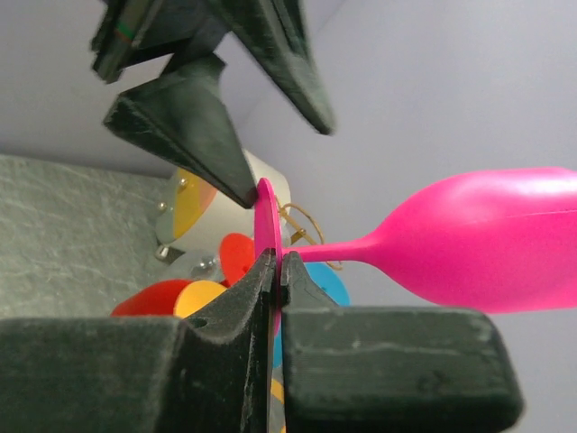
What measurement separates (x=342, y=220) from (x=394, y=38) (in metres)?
0.373

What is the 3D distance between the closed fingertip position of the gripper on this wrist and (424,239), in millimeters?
68

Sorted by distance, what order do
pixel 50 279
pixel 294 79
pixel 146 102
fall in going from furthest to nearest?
pixel 50 279, pixel 146 102, pixel 294 79

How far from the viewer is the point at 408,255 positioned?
172 mm

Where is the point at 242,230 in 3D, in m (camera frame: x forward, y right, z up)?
(0.662, -0.099, -0.031)

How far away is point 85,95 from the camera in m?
0.628

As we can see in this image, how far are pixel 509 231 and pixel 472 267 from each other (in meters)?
0.023

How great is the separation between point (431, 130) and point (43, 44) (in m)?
0.647

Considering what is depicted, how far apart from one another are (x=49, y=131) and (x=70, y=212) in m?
0.161

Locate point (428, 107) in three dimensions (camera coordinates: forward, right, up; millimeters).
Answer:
(647, 245, 195)

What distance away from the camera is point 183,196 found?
27.00 inches

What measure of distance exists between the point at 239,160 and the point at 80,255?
54.3cm

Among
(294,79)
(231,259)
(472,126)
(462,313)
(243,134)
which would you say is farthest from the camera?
(243,134)

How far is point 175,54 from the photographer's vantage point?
18.1 centimetres

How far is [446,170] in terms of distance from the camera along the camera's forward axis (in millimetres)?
627

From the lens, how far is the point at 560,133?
532mm

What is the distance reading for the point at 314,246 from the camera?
17.7 cm

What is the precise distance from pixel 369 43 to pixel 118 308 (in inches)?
25.84

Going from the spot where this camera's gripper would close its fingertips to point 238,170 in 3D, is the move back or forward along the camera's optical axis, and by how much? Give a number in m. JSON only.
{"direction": "forward", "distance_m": 0.022}

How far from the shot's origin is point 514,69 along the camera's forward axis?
56.9 centimetres

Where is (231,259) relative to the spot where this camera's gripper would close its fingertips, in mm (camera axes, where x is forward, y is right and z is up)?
(161, -53, -23)

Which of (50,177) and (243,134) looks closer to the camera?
(50,177)

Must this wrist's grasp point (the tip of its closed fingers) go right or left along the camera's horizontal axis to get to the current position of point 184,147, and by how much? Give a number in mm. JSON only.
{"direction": "left", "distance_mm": 47}

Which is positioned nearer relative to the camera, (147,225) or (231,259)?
(231,259)

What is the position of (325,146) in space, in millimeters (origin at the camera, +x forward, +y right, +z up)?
(772, 66, 146)

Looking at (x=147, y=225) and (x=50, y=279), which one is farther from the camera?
(x=147, y=225)

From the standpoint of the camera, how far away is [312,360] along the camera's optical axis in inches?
1.22
